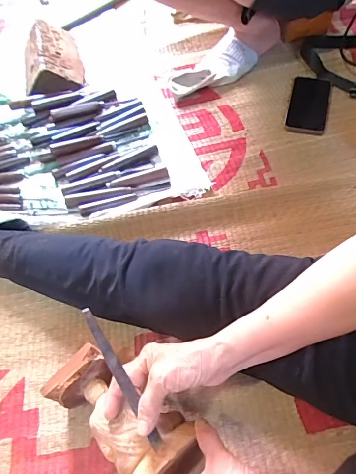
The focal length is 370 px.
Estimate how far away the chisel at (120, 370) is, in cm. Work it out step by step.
Edge pixels: (83, 309), (159, 445)
True size ≈ 16.7 cm
Size in the image = √((159 - 83)² + (445 - 309)²) = 156 px
Depth = focal length · true size / size in the image = 370 · 16.7 / 156 = 39.6 cm
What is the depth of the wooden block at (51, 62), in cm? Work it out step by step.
Edge pixels: (46, 21), (46, 95)
True size ≈ 16.3 cm
Size in the image = 95 - 21 = 74 px
Depth = focal length · true size / size in the image = 370 · 16.3 / 74 = 81.5 cm
